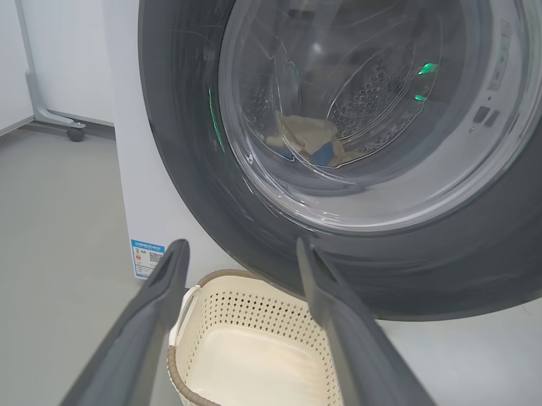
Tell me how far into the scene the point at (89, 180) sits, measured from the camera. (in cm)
75.3 cm.

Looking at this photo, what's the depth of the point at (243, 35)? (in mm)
289 mm.

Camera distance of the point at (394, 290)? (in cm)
31.4 cm.

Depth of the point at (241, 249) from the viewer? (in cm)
35.4 cm.

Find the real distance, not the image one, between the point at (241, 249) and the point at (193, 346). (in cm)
20.5 cm.

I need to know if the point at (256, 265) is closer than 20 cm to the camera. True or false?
False.

